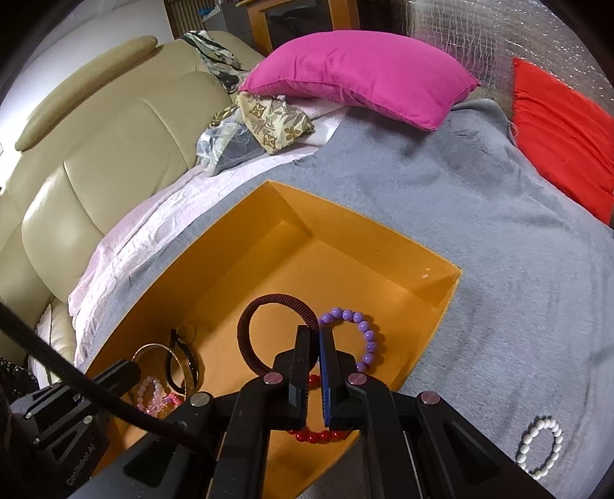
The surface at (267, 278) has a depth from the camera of 23.1 centimeters.
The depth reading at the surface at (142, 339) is 18.9 centimeters.
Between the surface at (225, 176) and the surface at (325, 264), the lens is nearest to the surface at (325, 264).
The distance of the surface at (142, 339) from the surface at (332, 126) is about 45.3 centimeters.
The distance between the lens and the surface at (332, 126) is 38.9 centimeters.
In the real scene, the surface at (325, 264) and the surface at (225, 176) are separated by 29.3 centimeters, point to point.
